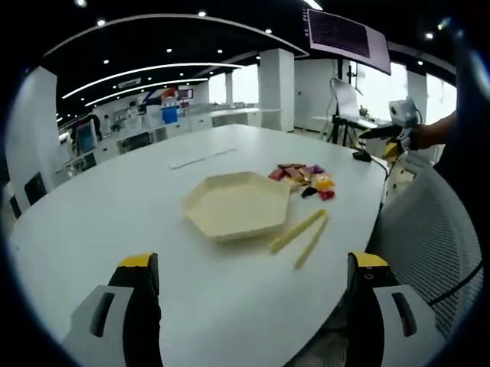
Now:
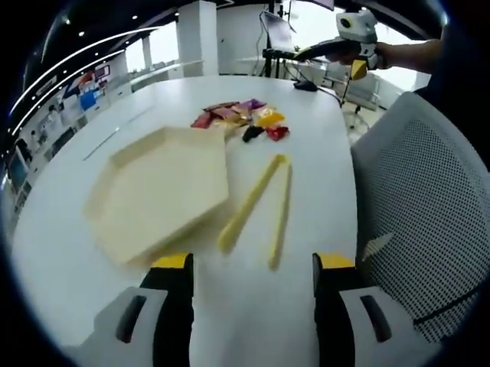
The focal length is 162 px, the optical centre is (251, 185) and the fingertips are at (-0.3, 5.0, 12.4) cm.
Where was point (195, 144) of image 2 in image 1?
[269, 189]
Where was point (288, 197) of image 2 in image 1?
[319, 234]
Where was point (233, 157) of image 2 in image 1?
[292, 205]
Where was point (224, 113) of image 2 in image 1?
[293, 173]
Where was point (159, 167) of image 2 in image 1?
[242, 197]
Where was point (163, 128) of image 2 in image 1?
[248, 172]
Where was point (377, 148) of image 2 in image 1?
[396, 216]
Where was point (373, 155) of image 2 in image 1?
[392, 221]
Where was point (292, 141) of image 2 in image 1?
[334, 203]
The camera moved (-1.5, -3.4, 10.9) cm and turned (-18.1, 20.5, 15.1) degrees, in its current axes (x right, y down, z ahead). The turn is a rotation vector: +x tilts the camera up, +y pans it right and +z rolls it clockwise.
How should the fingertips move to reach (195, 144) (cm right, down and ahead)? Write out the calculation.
Match in image 1: (269, 189)
Lens distortion: small
Corrected for the turn = (269, 189) rotated by (18.1, -20.5, -15.1) degrees = (203, 139)
Parallax in x = 203 - 195 = 8 px, too small to triangulate
Depth by eye ~ 22.6 cm
Right of the camera ~ -8.3 cm
Down from the camera ~ -6.2 cm
From the fingertips = (right, down, depth) - fingertips = (-8.3, -6.2, 22.6) - (-0.3, 5.0, 12.4) = (-8.0, -11.2, 10.2) cm
Would the fingertips close on that exact spot? no
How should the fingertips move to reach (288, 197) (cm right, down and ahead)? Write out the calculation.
Match in image 1: (319, 234)
Lens distortion: too large to triangulate
Depth by eye ~ 17.6 cm
Right of the camera = (x - centre x) * depth / focal length = (288 - 251) * 17.6 / 162 = 4.0 cm
Down from the camera = (y - centre y) * depth / focal length = (197 - 185) * 17.6 / 162 = 1.3 cm
From the fingertips = (right, down, depth) - fingertips = (4.0, 1.3, 17.6) - (-0.3, 5.0, 12.4) = (4.3, -3.7, 5.2) cm
Would the fingertips close on that exact spot? no
